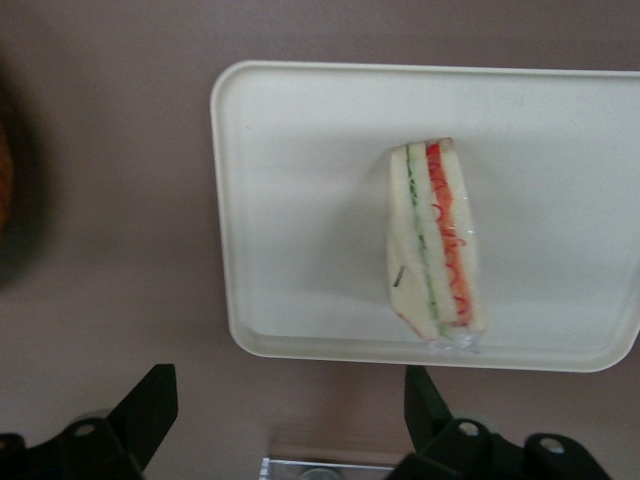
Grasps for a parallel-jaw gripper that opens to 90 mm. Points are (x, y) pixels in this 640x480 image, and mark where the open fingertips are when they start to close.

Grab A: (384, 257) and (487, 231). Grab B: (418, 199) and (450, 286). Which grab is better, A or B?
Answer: A

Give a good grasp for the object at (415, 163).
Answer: [[385, 247], [486, 242]]

